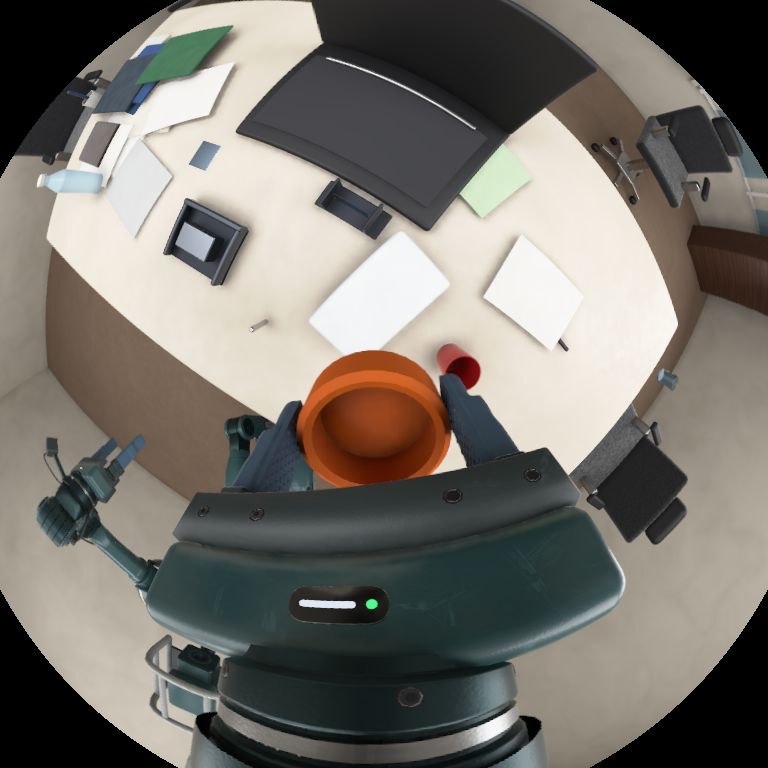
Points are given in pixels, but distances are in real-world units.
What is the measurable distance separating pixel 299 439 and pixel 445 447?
0.075 metres

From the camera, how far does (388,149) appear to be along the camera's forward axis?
0.340 meters

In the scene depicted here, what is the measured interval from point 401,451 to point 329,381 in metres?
0.076

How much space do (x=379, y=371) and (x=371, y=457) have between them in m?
0.076

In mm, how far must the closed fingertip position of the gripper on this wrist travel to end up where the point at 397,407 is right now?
15

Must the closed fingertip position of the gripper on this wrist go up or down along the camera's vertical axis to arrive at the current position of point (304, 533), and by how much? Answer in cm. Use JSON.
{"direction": "down", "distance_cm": 2.4}

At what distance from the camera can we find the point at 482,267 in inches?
18.14

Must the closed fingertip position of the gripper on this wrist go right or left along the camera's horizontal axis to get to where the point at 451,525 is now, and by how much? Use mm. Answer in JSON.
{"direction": "right", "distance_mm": 21}

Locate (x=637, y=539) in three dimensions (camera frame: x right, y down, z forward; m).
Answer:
(2.018, 1.238, 1.109)

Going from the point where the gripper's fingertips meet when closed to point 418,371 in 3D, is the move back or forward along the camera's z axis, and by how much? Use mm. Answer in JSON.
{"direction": "back", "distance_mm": 22}

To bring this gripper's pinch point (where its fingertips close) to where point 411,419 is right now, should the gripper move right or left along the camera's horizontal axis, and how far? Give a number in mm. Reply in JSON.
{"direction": "right", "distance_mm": 24}

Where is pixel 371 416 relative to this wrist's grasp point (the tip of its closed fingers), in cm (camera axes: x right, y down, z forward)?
(0.0, 0.8, 0.1)

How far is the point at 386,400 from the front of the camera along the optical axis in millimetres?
149

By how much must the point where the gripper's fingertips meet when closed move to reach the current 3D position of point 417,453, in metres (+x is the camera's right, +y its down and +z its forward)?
(0.027, 0.030, 0.000)

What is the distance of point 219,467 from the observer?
163.5 cm

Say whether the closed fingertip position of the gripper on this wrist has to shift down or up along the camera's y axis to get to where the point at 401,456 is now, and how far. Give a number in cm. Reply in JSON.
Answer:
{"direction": "down", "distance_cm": 3.5}

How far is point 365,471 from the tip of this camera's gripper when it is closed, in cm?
4.3

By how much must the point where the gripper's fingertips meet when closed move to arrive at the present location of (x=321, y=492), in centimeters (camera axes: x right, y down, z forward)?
(-0.9, 1.8, -8.8)

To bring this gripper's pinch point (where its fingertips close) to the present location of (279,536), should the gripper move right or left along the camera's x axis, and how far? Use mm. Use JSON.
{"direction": "left", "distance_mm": 17}

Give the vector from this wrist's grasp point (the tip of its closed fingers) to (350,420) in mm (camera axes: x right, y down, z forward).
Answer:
(-13, 11, 2)
